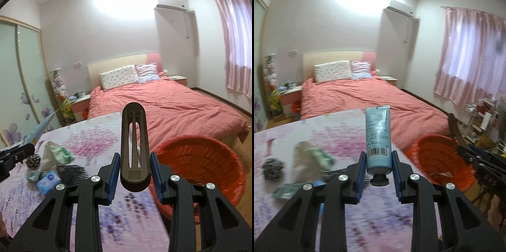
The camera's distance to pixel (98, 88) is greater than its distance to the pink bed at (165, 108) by 3.0 ft.
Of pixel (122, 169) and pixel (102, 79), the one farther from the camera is pixel (102, 79).
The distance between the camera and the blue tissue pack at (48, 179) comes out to 0.8 ft.
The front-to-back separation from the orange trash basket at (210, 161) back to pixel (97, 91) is 5.3 ft.
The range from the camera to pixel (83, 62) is 6.4 ft.
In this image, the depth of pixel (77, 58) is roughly 6.2 ft.
